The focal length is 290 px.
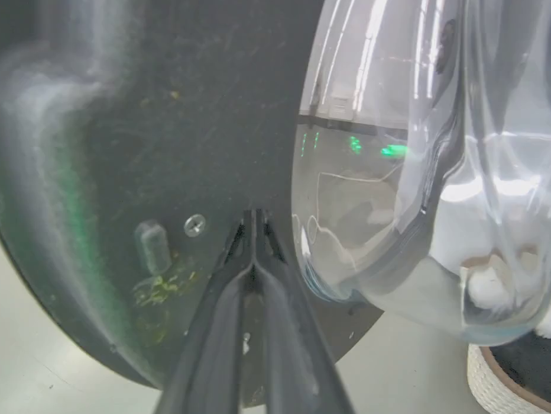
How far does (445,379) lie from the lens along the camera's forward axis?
494mm

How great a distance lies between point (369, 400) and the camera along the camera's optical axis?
0.493 metres

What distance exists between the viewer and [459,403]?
1.525 feet

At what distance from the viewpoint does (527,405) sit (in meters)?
0.350

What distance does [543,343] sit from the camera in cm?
42.1

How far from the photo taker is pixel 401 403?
482mm

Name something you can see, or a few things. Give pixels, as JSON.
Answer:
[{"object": "bowl", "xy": [449, 173]}]

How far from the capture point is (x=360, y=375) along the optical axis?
0.523 metres

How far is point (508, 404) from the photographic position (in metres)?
0.384

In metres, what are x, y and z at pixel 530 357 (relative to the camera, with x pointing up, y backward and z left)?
(-0.228, -0.434, -0.386)
